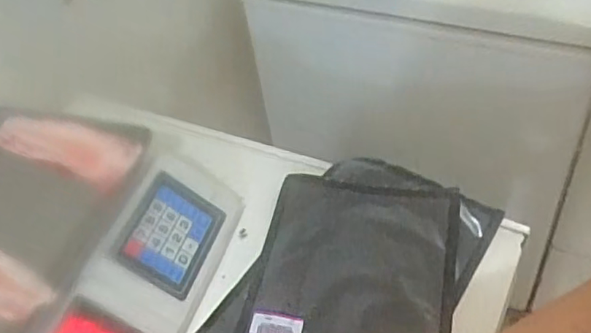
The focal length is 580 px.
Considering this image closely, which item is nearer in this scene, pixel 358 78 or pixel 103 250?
pixel 103 250

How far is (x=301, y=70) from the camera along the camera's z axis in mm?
1205

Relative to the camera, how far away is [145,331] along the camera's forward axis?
554 mm

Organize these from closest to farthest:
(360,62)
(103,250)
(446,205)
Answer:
(103,250) < (446,205) < (360,62)

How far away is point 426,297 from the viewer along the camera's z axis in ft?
1.914

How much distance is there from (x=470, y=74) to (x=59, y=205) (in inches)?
28.02

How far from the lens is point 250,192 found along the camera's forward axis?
2.310 feet

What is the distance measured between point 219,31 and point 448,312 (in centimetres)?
78.3

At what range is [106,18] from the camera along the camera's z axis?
1100 millimetres

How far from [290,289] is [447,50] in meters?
0.553

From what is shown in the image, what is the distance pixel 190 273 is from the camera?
23.88 inches

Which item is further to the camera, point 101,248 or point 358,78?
point 358,78

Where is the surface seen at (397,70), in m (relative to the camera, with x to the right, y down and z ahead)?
(0.189, -0.179, 1.091)

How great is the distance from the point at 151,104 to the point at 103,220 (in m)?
0.681

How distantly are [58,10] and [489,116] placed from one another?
0.836 meters

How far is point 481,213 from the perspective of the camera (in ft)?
2.073

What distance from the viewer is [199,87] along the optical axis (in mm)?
1245

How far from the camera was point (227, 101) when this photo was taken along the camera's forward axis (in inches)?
50.33

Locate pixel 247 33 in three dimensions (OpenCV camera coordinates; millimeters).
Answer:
(-96, -266, 1175)

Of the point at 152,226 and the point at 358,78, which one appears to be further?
the point at 358,78

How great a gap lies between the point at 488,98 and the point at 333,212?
21.22 inches

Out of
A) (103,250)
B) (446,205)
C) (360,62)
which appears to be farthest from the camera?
(360,62)

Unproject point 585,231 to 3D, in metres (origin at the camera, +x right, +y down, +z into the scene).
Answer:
(0.862, 0.192, 1.745)
